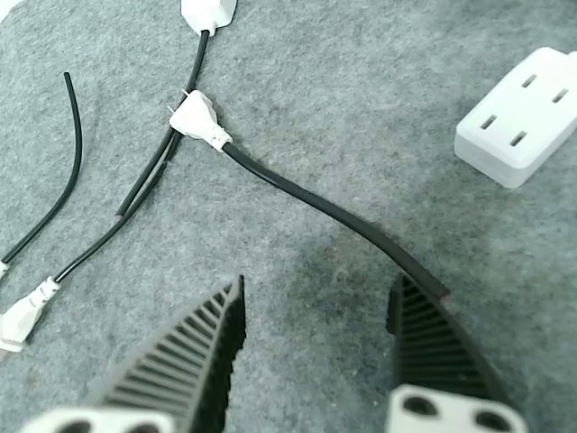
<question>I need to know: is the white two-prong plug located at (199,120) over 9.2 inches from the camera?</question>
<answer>No</answer>
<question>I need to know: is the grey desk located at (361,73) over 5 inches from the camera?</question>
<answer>Yes</answer>
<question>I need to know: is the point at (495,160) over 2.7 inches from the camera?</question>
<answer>Yes</answer>
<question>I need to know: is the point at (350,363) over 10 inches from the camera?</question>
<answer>No</answer>
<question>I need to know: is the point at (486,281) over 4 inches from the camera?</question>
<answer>Yes</answer>
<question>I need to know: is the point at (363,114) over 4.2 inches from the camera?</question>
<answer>Yes</answer>
